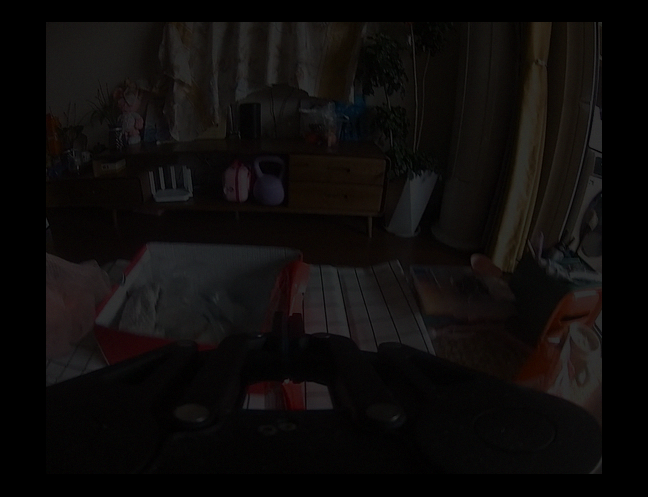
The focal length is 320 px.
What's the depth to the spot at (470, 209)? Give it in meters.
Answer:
Depth: 1.69 m.
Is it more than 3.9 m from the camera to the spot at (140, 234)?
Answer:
No
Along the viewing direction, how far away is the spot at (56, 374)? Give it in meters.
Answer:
Approximately 0.35 m.
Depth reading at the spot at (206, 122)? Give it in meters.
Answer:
Somewhere near 1.66 m.
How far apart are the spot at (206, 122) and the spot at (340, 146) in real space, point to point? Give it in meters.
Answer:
About 0.77 m, straight-line.
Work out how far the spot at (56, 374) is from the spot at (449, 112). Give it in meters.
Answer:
Approximately 1.98 m.
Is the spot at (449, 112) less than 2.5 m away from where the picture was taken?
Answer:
Yes
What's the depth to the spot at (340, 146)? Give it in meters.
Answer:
1.72 m, roughly.
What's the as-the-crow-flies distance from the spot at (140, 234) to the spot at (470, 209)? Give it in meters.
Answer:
Estimated: 1.90 m.
